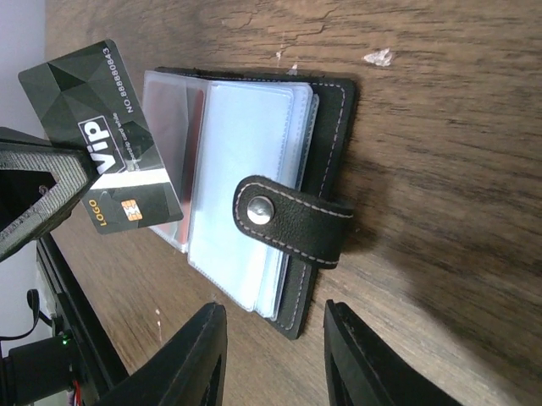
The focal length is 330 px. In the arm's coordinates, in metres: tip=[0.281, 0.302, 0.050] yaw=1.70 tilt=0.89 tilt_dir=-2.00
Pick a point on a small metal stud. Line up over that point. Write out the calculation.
Small metal stud: pixel (260, 211)
Where the gripper would land: (348, 296)
Gap right in the image ≈ -0.014 m
Gap up in the image ≈ 0.031 m
Image right, in the arm's axes = (cos(yaw), sin(yaw)) = (cos(1.70), sin(1.70)) = (-0.129, 0.992)
Image up, in the arm's axes = (-sin(yaw), cos(yaw)) = (-0.992, -0.129)
Move = gap right × image right + gap up × image up = -0.014 × (-0.129, 0.992) + 0.031 × (-0.992, -0.129) = (-0.029, -0.018) m
Target = tip + move = (0.281, 0.302) + (-0.029, -0.018) = (0.252, 0.284) m
Distance to move = √((-0.029)² + (-0.018)²) = 0.034 m
Lined up already (within 0.02 m)? 0.034 ≥ 0.02, so no
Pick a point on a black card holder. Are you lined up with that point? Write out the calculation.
Black card holder: pixel (337, 92)
Where the gripper would land: (348, 296)
Gap right in the image ≈ 0.000 m
Gap up in the image ≈ 0.073 m
Image right, in the arm's axes = (cos(yaw), sin(yaw)) = (cos(1.70), sin(1.70)) = (-0.129, 0.992)
Image up, in the arm's axes = (-sin(yaw), cos(yaw)) = (-0.992, -0.129)
Move = gap right × image right + gap up × image up = 0.000 × (-0.129, 0.992) + 0.073 × (-0.992, -0.129) = (-0.072, -0.009) m
Target = tip + move = (0.281, 0.302) + (-0.072, -0.009) = (0.209, 0.293) m
Distance to move = √((-0.072)² + (-0.009)²) = 0.073 m
Lined up (within 0.02 m)? 0.073 ≥ 0.02, so no
